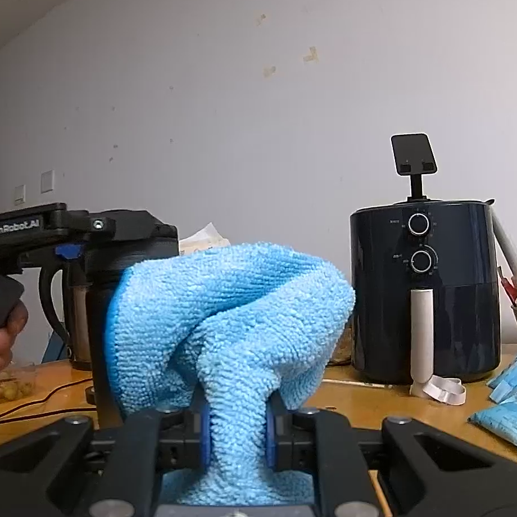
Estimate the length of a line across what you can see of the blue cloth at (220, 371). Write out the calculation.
Actual span ≈ 6.7 cm
Opposite edges: (105, 347), (313, 392)
Span in the image = sqrt((313 - 105)^2 + (392 - 347)^2) = 213 px
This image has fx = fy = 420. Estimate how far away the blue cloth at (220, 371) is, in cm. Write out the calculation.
Distance = focal length * actual span / span in the image = 420 * 6.7 / 213 = 13.2 cm
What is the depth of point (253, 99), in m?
1.19
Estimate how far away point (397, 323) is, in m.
0.62
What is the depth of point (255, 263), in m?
0.13
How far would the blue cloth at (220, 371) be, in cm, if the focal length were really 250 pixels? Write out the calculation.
Distance = focal length * actual span / span in the image = 250 * 6.7 / 213 = 7.9 cm
